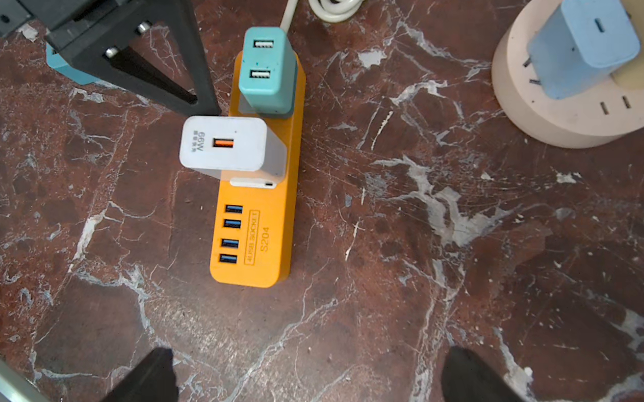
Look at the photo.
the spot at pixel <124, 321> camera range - 27.2 cm
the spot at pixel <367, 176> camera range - 25.8 cm
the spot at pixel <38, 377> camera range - 27.7 cm
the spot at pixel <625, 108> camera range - 21.3 cm
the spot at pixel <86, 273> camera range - 28.0 cm
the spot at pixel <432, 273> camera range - 24.6 cm
